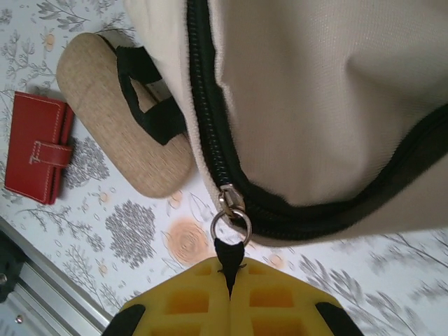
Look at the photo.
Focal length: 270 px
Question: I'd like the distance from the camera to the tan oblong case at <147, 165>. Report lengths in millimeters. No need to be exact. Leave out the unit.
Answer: 207

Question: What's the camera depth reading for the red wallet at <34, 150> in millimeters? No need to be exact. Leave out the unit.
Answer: 267

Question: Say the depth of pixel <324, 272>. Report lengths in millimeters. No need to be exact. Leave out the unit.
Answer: 197

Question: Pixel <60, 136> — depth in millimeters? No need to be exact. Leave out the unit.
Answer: 264

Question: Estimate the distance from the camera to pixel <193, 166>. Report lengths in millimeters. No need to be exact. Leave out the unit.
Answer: 210

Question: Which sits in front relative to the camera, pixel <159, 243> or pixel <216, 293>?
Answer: pixel <216, 293>

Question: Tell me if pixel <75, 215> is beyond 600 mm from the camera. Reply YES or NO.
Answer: NO

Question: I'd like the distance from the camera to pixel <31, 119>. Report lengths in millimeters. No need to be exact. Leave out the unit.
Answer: 270

